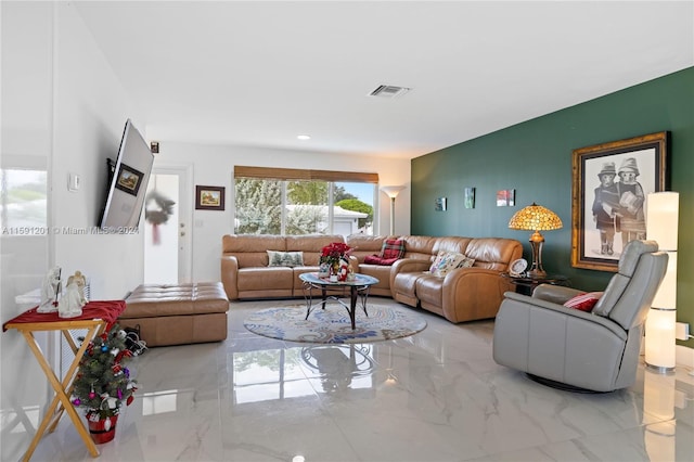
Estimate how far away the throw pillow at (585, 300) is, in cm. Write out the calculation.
Edges: (563, 305), (602, 292)
Real size: about 27.4 cm
Size in pixels = sqrt((602 - 563)^2 + (305 - 292)^2) = 41 px
Focal length: about 410 px
Depth = focal length * real size / size in pixels = 410 * 27.4 / 41 = 274.0 cm
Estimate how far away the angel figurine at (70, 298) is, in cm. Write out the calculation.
Edges: (80, 271), (62, 318)
Real size: about 22.0 cm
Size in pixels = sqrt((80 - 62)^2 + (318 - 271)^2) = 50 px
Depth = focal length * real size / size in pixels = 410 * 22.0 / 50 = 180.4 cm
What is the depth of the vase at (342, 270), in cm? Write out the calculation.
Edges: (344, 259), (340, 281)
Real size: about 23.5 cm
Size in pixels = sqrt((344 - 340)^2 + (281 - 259)^2) = 22 px
Depth = focal length * real size / size in pixels = 410 * 23.5 / 22 = 438.0 cm
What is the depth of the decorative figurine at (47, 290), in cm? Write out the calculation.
Edges: (54, 268), (46, 313)
Real size: about 21.1 cm
Size in pixels = sqrt((54 - 46)^2 + (313 - 268)^2) = 46 px
Depth = focal length * real size / size in pixels = 410 * 21.1 / 46 = 188.1 cm
